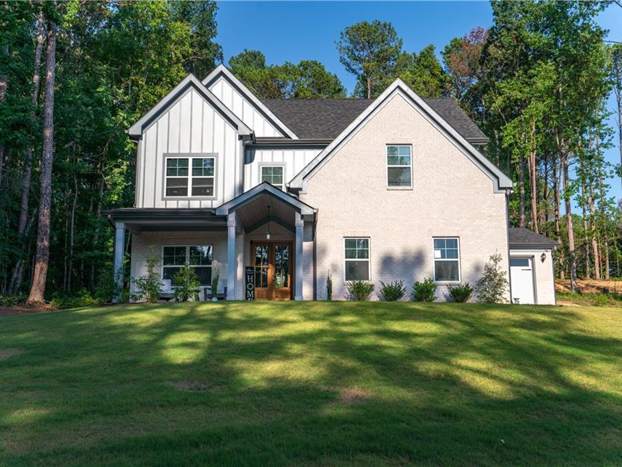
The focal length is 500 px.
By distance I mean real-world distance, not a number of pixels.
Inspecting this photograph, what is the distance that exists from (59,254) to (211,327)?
20771mm

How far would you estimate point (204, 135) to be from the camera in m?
18.9

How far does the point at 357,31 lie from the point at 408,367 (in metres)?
40.4

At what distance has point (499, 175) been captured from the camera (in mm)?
17596

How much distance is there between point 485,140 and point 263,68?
30451 mm

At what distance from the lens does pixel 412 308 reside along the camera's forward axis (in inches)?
533

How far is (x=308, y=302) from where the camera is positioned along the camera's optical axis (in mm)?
14844

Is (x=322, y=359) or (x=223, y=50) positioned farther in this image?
(x=223, y=50)

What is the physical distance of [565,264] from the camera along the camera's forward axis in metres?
37.6

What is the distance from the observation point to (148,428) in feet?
17.4

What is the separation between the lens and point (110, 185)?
27.7 metres

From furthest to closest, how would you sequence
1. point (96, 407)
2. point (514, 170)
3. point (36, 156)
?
point (514, 170), point (36, 156), point (96, 407)

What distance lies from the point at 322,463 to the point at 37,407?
142 inches

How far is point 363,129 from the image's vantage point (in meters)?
18.1

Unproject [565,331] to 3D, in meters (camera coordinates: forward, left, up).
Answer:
(11.03, -5.55, -2.12)

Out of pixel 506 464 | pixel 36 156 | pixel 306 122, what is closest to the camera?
pixel 506 464

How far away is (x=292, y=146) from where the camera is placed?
1993cm

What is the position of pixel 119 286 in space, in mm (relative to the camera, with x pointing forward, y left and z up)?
(16831, 6452, -1784)

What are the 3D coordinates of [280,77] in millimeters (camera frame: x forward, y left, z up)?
(42810, 2570, 13330)

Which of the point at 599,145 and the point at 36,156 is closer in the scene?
the point at 36,156

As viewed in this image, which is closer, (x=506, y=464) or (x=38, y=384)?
(x=506, y=464)

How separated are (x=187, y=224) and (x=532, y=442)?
14623 millimetres

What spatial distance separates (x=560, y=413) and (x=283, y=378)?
3.55 metres
